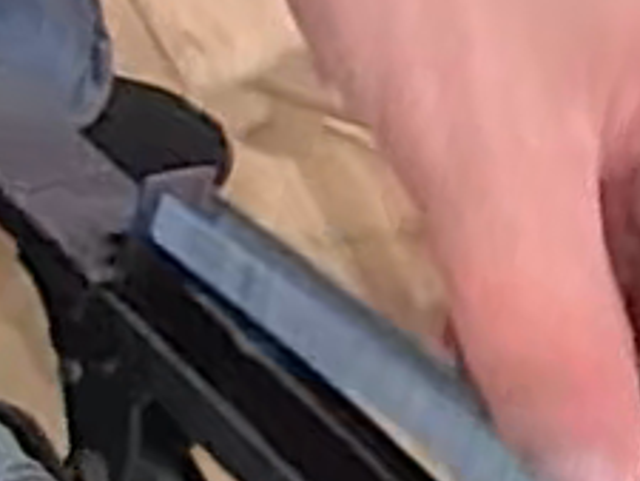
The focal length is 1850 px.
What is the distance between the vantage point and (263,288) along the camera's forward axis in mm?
291

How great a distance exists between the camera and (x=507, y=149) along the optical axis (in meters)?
0.244

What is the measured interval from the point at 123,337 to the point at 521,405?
0.096 metres

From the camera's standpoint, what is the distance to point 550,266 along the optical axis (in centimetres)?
24.6

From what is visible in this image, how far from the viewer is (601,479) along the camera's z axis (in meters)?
0.255

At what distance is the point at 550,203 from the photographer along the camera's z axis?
244 mm

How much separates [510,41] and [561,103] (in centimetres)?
1.1

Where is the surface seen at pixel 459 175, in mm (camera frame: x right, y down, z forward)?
(19, -9, 246)

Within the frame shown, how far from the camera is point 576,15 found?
0.237 meters

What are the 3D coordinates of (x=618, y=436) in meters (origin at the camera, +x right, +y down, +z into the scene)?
(0.041, 0.027, 0.254)

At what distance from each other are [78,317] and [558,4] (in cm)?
12.8

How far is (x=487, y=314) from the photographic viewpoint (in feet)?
0.814

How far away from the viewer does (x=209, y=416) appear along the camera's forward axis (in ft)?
1.039

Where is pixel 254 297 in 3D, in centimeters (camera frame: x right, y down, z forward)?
(-1.0, 0.9, 29.1)

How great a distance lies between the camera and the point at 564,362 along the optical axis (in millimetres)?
248

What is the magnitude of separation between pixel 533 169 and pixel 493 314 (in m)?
0.020
